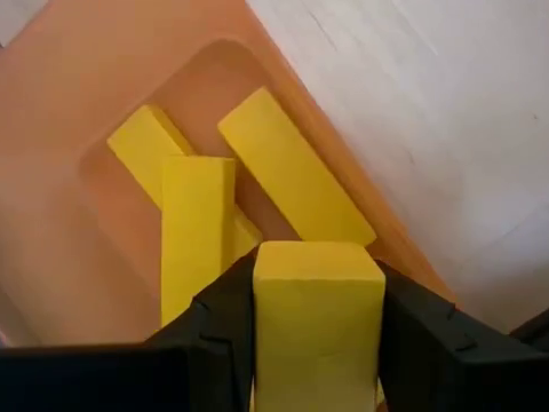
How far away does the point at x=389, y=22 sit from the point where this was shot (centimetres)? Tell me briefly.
Close to 14.8 cm.
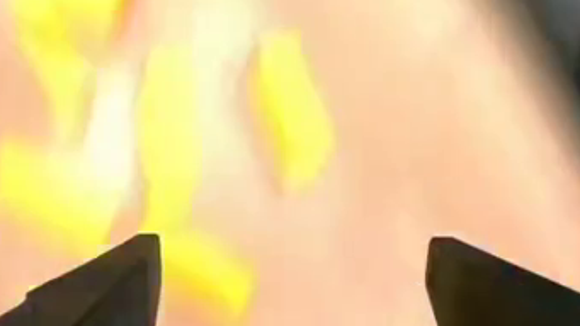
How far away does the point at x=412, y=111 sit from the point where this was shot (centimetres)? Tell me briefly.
Close to 37.7 cm.
